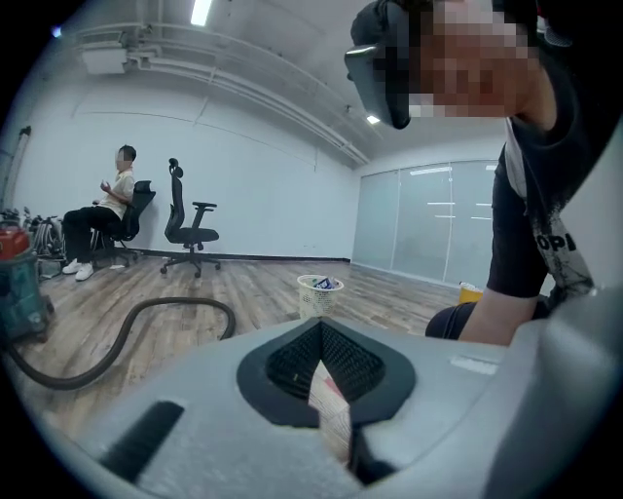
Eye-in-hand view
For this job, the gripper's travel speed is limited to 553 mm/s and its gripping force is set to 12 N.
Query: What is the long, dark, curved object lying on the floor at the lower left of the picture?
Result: A flexible hose.
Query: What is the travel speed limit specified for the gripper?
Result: 553 mm/s
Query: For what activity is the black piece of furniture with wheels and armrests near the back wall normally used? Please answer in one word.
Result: Sitting
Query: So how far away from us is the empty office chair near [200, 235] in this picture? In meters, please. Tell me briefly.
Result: 1.34 metres or so.
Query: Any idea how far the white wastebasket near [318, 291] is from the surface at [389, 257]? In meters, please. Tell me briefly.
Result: Looks like 2.91 metres.
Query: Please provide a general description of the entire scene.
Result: The photo shows an indoor room with wood-look flooring, pale walls, frosted glass panels and exposed ceiling pipes. One person sits on a chair in the background, while another person wearing a headset leans in close to the camera on the right. A gripper holding a thin, pale item occupies the foreground, with a basket and a hose on the floor beyond it.
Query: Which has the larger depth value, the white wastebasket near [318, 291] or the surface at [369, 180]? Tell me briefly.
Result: Probably the surface at [369, 180].
